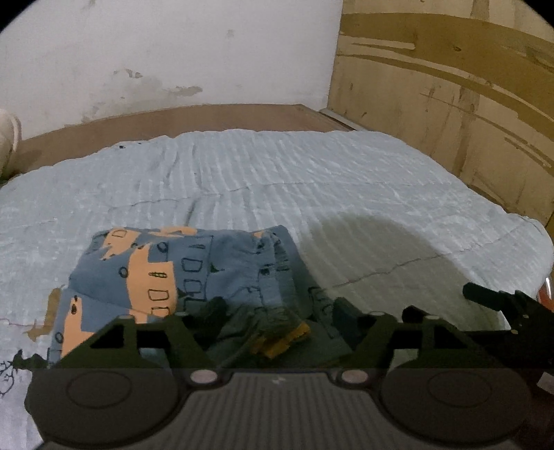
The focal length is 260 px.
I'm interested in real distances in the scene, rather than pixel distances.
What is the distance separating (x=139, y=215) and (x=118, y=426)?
325mm

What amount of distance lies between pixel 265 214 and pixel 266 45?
1.27 m

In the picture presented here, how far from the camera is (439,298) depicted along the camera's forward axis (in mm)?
231

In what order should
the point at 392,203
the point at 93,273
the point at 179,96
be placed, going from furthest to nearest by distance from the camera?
the point at 179,96
the point at 392,203
the point at 93,273

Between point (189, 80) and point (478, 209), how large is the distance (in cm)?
135.8

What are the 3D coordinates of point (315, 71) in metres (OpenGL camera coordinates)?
(0.205, 0.975, -1.272)

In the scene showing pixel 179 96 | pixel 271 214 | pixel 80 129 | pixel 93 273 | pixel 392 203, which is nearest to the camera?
pixel 93 273

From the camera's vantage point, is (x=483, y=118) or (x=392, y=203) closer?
(x=392, y=203)

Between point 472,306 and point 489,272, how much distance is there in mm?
104

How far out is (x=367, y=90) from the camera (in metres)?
1.06

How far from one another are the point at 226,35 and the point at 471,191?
130.0cm

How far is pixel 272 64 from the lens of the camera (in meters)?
1.19

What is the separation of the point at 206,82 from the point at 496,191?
137.3 cm

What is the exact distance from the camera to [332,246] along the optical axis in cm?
28.3

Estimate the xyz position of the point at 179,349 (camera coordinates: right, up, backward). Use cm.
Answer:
(-3.2, -3.5, -7.2)

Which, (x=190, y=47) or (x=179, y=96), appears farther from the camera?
(x=179, y=96)

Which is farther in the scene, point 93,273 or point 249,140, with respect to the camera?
point 249,140

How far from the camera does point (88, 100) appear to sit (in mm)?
934

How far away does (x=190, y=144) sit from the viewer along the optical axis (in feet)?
1.65

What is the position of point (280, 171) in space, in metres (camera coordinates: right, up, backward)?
(0.000, 0.114, -0.430)

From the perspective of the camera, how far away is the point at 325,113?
133.7 cm

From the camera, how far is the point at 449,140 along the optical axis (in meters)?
0.71

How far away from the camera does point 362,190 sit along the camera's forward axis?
16.35 inches
